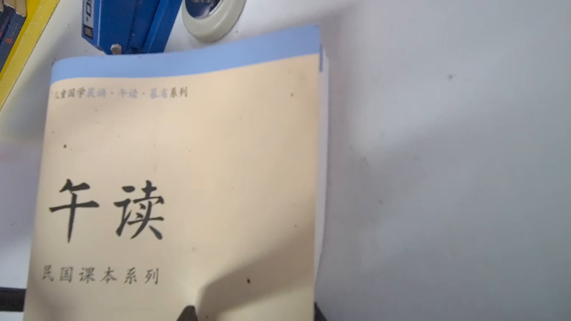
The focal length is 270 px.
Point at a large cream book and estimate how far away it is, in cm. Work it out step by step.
Location: (181, 205)
Endpoints: (35, 213), (321, 228)
Apparent size = √((321 - 35)² + (228 - 213)²) = 286 px
True size ≈ 10.8 cm
Depth = focal length × true size / apparent size = 270 × 10.8 / 286 = 10.2 cm
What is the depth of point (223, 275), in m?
0.091
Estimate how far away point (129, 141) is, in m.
0.106
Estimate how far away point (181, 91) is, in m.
0.105
